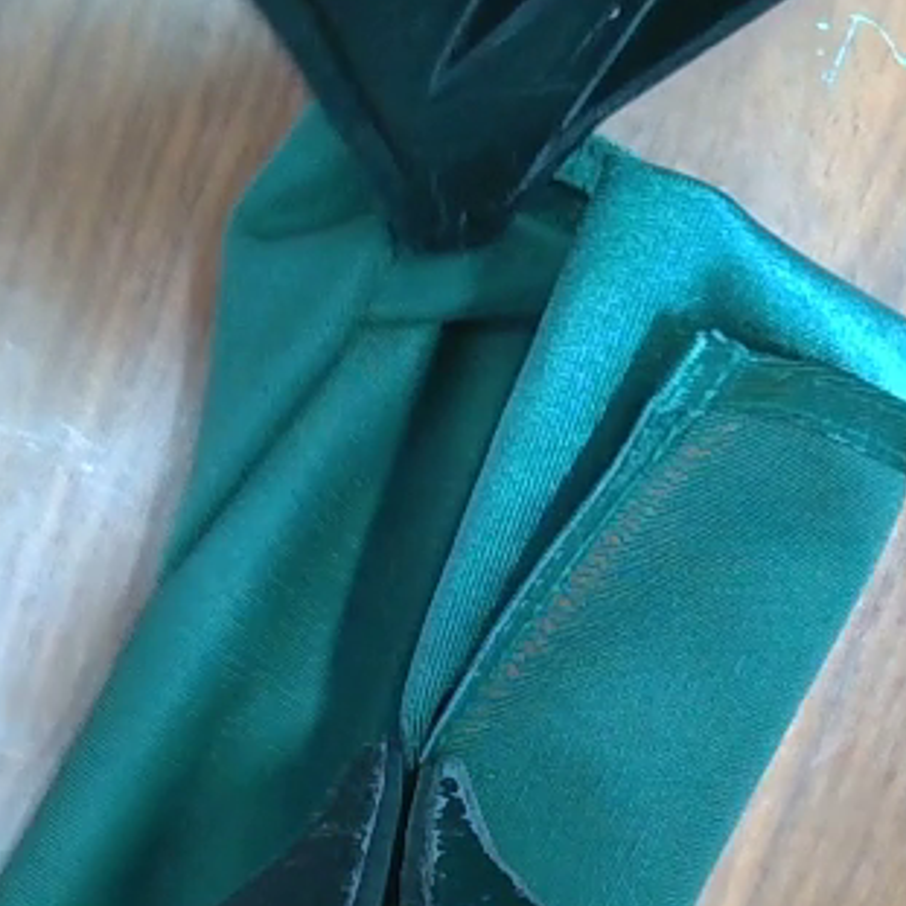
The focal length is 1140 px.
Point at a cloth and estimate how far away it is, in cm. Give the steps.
Pixel: (543, 502)
Opposite edges: (178, 526), (771, 754)
Size in pixels = sqrt((771 - 178)^2 + (754 - 526)^2) = 635 px
Physical size ≈ 9.4 cm
Distance = focal length * physical size / size in pixels = 1140 * 9.4 / 635 = 16.9 cm
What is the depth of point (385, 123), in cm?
11.3
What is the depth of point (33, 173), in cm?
15.3
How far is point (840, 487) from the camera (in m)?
0.171
